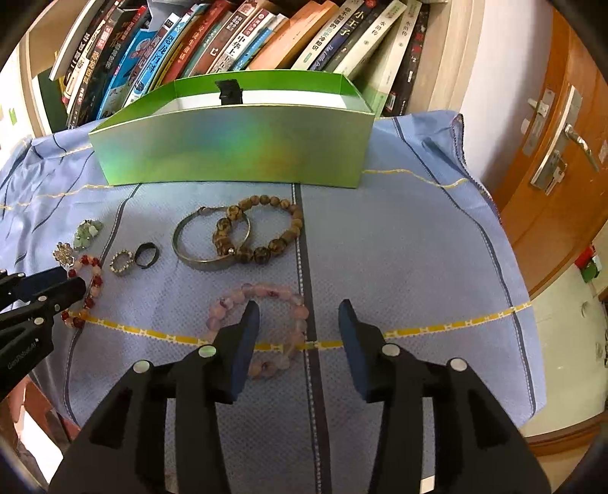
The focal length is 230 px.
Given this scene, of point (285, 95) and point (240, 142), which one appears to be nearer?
point (240, 142)

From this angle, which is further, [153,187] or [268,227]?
[153,187]

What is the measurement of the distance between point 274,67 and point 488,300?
0.383 meters

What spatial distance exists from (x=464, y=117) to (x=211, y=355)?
0.480 m

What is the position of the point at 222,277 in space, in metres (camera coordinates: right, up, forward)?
(-0.050, -0.019, 0.143)

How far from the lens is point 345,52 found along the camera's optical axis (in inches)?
9.80

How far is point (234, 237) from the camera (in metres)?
0.163

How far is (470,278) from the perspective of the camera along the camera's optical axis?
14.2 cm

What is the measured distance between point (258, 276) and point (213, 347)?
7.4 centimetres

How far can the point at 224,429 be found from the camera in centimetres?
8.6

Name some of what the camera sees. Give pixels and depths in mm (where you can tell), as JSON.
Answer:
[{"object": "wooden door", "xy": [562, 133]}, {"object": "blue cloth", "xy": [399, 247], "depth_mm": 163}, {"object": "sparkly ring", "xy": [121, 262]}, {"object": "green open box", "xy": [236, 148], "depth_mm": 173}, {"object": "dark ring", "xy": [146, 254]}, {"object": "silver bangle", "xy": [209, 243]}]

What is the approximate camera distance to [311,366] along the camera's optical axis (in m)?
0.110

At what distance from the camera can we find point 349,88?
227 millimetres

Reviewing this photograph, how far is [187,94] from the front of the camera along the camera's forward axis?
28.9cm

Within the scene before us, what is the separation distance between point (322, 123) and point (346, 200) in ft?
0.226

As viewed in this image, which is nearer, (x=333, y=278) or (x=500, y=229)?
(x=333, y=278)

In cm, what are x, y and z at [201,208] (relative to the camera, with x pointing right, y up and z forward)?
(-8.0, 3.2, 17.5)

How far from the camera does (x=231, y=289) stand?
13.8 centimetres
